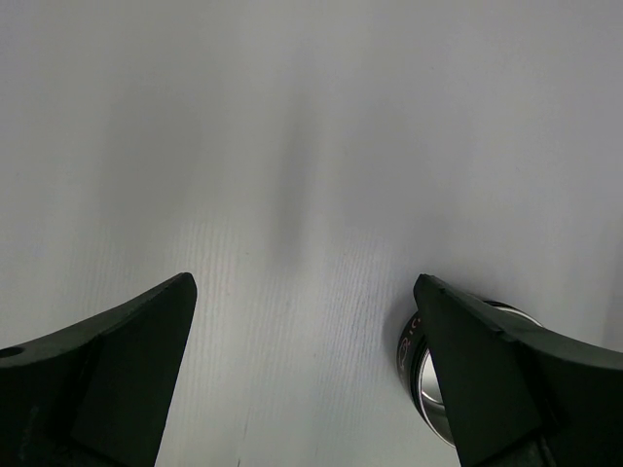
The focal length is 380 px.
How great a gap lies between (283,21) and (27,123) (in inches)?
9.11

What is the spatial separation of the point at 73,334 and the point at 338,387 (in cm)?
29.0

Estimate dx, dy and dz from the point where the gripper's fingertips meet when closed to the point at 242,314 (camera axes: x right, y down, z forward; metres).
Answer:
(-0.059, 0.049, 0.183)

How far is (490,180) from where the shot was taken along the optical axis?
34.5cm

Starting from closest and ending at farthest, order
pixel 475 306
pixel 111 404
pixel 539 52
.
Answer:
pixel 111 404 → pixel 475 306 → pixel 539 52

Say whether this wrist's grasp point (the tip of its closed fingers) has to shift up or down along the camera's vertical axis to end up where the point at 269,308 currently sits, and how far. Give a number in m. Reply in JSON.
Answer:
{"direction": "down", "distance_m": 0.044}

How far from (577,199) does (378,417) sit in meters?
0.276

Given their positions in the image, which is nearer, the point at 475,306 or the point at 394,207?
the point at 475,306

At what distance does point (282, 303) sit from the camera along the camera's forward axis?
0.335m

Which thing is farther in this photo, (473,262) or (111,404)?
(473,262)

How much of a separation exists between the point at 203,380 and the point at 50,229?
0.603ft

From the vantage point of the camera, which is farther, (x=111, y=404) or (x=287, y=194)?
(x=287, y=194)

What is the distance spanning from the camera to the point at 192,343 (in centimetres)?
33.0

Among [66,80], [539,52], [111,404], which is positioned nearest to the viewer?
[111,404]

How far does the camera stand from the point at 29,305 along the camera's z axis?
317mm

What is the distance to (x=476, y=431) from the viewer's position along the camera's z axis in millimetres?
99

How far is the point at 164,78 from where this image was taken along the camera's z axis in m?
0.319

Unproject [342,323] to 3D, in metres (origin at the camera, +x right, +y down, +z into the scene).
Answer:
(0.026, 0.077, 0.340)

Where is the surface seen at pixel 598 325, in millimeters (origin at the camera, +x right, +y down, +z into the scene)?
(274, 85, 360)

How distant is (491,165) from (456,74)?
8.8cm

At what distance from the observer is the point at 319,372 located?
34.0cm

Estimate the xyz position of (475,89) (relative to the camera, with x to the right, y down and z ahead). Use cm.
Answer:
(14.7, -13.4, 34.1)

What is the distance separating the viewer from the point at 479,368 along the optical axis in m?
0.098

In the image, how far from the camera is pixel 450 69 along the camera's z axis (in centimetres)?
33.9

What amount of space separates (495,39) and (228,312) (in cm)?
34.4

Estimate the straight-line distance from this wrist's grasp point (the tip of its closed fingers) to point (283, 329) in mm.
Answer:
198

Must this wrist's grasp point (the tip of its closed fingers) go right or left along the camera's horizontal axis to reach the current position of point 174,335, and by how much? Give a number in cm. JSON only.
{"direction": "left", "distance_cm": 4.4}
